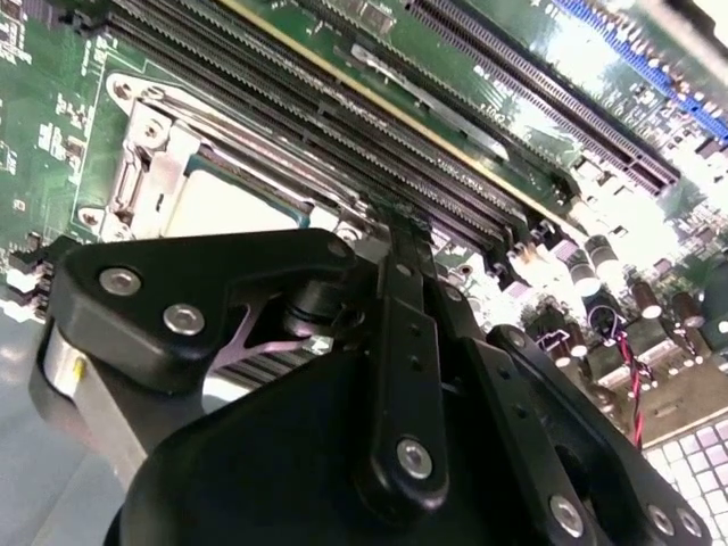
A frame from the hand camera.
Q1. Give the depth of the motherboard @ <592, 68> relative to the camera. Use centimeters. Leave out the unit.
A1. 11.7

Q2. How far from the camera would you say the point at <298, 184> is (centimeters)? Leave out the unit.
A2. 14.6

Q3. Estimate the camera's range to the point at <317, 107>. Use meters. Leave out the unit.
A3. 0.129

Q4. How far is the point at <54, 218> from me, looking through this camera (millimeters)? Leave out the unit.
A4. 169

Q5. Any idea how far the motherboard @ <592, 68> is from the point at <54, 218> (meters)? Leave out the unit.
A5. 0.187

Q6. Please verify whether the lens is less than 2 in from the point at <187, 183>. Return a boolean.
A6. false

